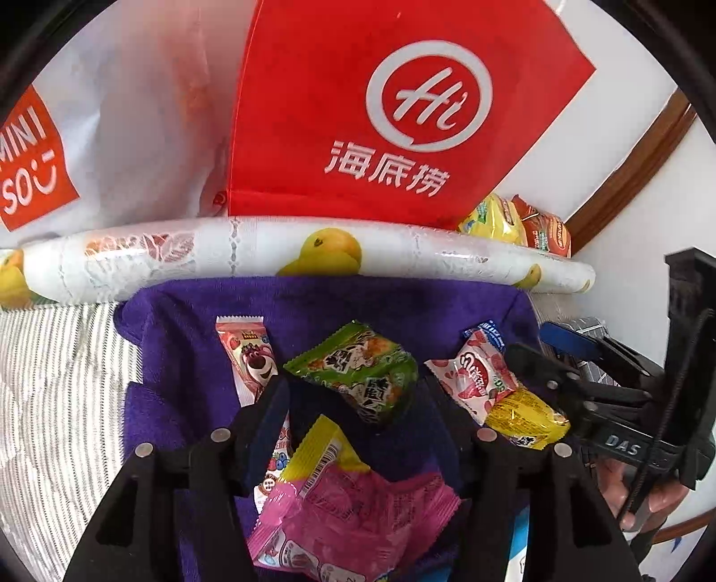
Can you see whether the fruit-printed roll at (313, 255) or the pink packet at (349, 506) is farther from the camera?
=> The more distant is the fruit-printed roll.
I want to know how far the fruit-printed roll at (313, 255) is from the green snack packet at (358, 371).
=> That's roughly 2.9 inches.
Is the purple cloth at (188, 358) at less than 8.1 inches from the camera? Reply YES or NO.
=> YES
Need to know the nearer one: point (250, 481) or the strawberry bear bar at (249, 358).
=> Pretty sure it's point (250, 481).
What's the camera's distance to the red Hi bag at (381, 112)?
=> Roughly 5.3 inches from the viewpoint.
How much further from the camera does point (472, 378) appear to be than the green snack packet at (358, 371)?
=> Depth difference is 2.0 inches.
